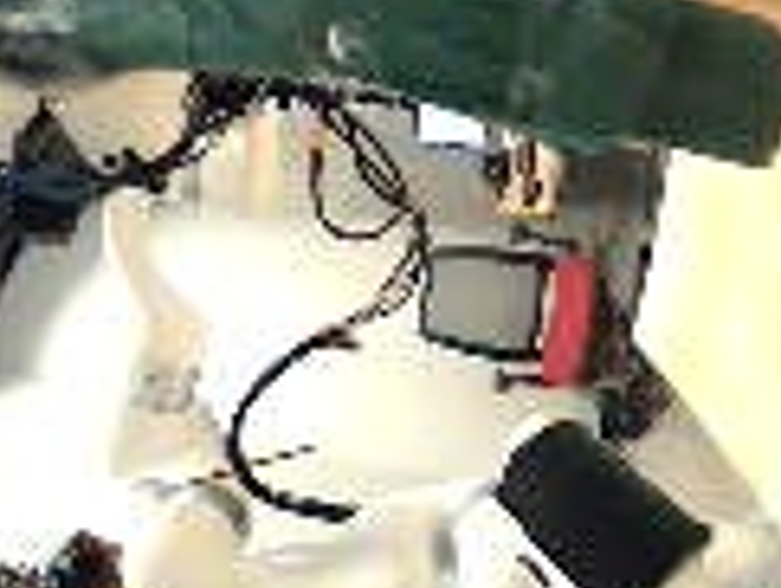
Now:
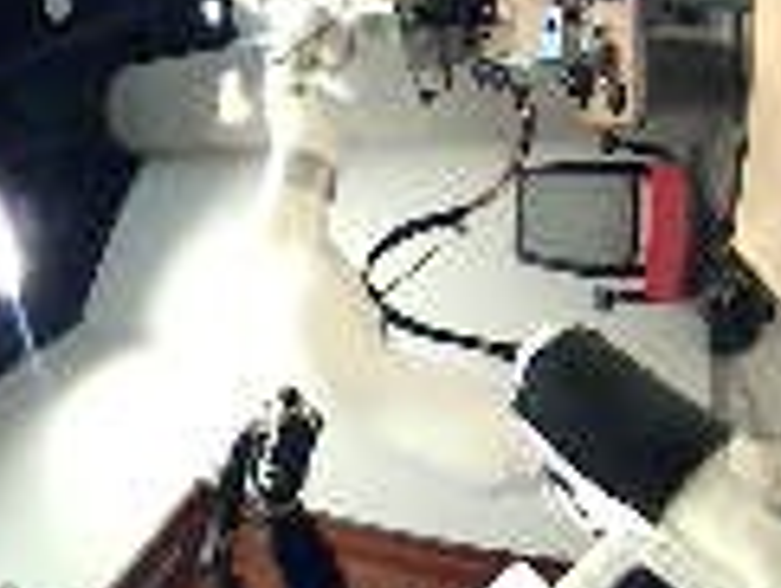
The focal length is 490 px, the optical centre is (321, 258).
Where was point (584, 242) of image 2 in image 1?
[485, 324]
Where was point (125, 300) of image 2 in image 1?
[23, 332]
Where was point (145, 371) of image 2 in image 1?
[36, 404]
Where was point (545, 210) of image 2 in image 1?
[448, 290]
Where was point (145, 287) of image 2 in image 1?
[43, 321]
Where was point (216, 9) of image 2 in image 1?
hidden
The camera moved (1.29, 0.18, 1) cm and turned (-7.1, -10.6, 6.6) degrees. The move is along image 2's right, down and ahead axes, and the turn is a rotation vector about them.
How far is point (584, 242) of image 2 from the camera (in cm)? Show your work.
Same point in image 1: (485, 324)
Lens distortion: too large to triangulate
Estimated depth ≈ 184.1 cm
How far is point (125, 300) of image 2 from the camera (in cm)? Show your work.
Same point in image 1: (23, 332)
Lens distortion: too large to triangulate
Estimated depth ≈ 276.2 cm
